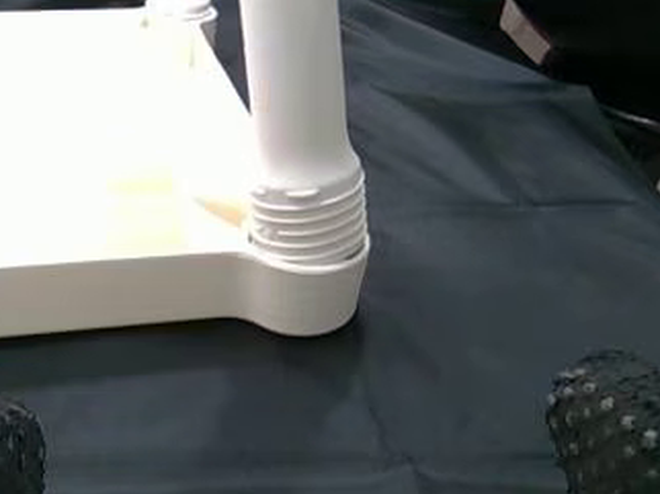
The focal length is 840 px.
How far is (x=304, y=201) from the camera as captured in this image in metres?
0.312

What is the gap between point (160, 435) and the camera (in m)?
0.277

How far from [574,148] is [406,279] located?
0.193 metres

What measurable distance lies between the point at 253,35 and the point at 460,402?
0.487ft

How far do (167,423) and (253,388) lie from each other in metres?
0.035

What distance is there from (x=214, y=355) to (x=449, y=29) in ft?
1.509

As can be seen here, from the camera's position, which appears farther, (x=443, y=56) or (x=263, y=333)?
(x=443, y=56)

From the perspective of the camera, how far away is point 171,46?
56.7 centimetres

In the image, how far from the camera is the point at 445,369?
317 mm

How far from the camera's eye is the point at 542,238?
40.9 centimetres

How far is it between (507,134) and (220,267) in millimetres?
255

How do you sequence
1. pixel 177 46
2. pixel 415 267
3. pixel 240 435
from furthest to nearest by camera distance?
1. pixel 177 46
2. pixel 415 267
3. pixel 240 435

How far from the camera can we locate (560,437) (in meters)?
0.101

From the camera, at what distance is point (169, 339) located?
324 mm

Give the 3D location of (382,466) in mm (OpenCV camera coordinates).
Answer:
(17, 73, 274)

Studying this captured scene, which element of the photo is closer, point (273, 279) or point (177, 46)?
point (273, 279)

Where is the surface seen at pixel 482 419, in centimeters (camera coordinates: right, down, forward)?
(5.4, 6.1, 29.6)

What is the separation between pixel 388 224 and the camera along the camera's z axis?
0.413m

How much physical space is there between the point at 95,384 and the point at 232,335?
59 mm

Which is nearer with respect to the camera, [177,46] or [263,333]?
[263,333]

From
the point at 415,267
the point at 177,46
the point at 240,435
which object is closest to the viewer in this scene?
the point at 240,435

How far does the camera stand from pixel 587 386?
0.095 m

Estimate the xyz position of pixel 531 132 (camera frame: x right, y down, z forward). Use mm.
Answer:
(121, -68, 530)
